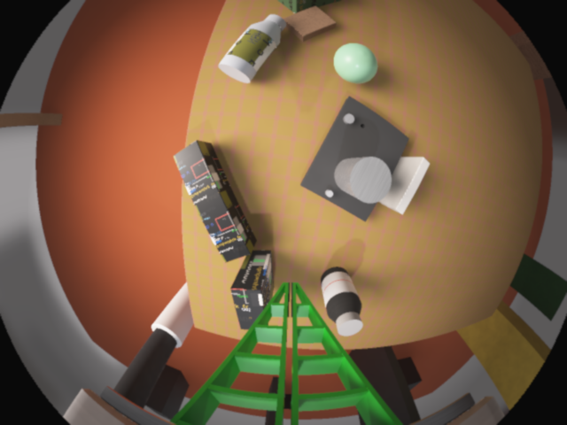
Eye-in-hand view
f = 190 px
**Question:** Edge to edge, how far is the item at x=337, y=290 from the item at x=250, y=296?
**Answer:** 7.4 cm

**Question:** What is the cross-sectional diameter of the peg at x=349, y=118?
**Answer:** 1.2 cm

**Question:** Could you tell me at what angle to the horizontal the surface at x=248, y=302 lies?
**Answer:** 0 deg

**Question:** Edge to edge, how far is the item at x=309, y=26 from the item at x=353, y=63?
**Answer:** 5.1 cm

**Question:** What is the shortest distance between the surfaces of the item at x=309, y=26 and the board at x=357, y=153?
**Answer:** 11.1 cm

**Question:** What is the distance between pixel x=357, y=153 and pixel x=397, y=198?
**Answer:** 7.4 cm

